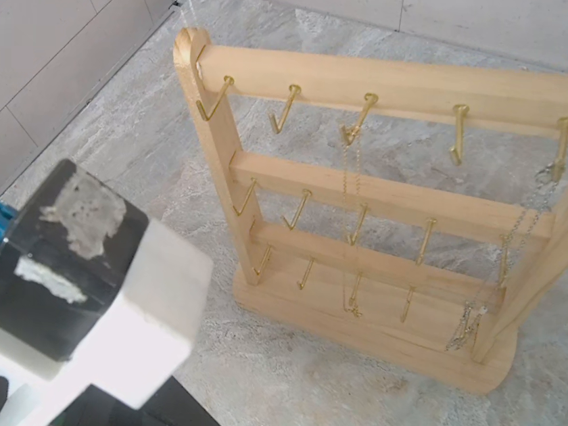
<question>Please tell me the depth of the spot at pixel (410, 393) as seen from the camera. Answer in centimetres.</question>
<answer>43.2 centimetres</answer>
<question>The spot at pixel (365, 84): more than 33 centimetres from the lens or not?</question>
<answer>No</answer>
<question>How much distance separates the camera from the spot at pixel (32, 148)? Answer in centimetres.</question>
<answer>70.9 centimetres</answer>
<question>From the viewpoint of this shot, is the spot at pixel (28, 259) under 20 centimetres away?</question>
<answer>Yes</answer>
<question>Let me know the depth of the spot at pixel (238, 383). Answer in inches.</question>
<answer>17.6 inches</answer>
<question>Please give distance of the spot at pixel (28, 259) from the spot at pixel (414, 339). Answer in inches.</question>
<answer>15.8 inches</answer>
